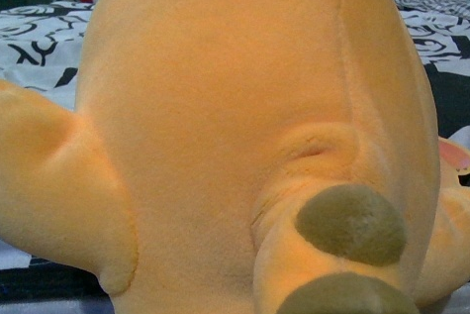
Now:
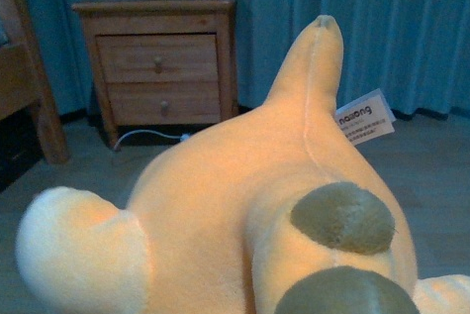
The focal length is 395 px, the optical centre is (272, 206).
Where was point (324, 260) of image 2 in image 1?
moved
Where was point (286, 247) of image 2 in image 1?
moved
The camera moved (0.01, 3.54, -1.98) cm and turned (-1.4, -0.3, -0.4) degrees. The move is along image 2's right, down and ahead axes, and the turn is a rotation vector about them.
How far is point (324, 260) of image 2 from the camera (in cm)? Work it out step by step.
In image 1: it moved, so can't triangulate
Depth ~ 6.9 cm
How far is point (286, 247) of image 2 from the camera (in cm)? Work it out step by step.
In image 1: it moved, so can't triangulate
Depth ~ 7.3 cm
